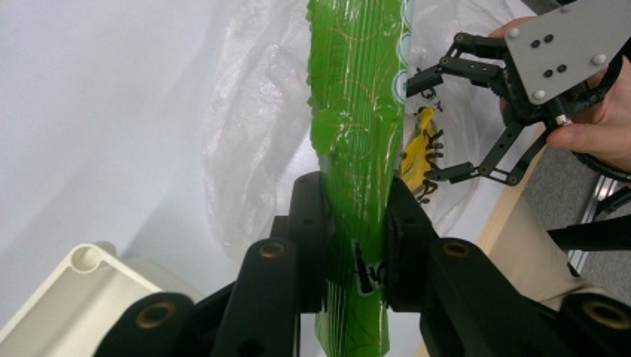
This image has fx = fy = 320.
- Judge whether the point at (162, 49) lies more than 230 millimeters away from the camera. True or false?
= True
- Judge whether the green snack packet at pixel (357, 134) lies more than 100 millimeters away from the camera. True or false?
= False
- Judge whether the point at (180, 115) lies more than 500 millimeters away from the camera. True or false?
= False
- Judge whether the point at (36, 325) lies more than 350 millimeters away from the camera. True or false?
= False
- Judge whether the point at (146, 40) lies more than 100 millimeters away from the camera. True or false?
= True
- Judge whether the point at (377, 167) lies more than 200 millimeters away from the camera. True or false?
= False
